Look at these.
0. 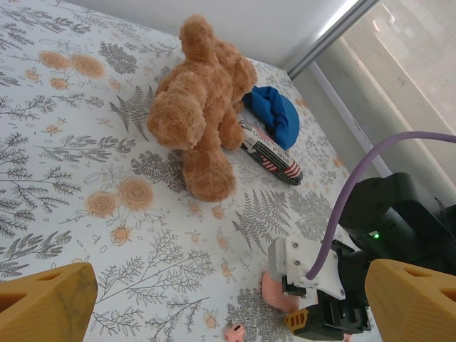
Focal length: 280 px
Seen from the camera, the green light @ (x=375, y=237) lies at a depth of 9.1 inches.
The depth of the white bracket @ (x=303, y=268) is 11.2 inches.
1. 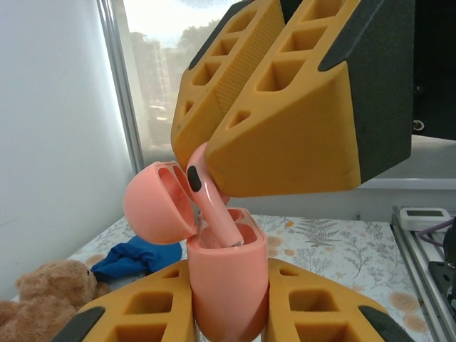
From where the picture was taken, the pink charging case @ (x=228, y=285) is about 2.6 inches away.
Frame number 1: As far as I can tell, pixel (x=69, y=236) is 27.6 inches from the camera.
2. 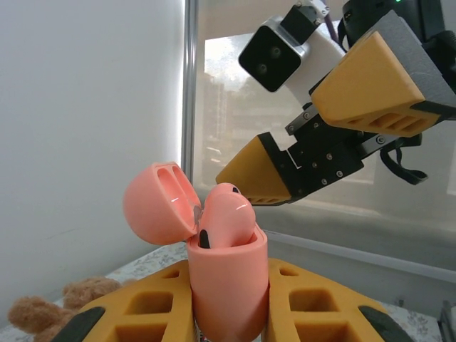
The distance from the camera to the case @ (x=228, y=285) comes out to 2.6 inches.
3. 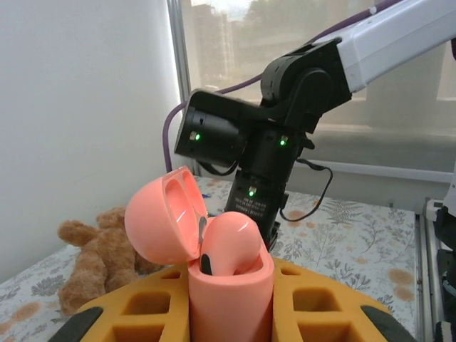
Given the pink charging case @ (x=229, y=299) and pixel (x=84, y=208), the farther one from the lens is pixel (x=84, y=208).
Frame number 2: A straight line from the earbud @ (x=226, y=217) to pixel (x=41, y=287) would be 27.6 inches long.
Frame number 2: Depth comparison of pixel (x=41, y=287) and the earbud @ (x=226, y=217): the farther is pixel (x=41, y=287).
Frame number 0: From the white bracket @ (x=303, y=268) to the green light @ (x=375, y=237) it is 3.2 inches.
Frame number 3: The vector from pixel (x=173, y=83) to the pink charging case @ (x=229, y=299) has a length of 38.3 inches.
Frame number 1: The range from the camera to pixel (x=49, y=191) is 25.6 inches.
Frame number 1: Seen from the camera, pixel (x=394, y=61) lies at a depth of 2.6 inches.
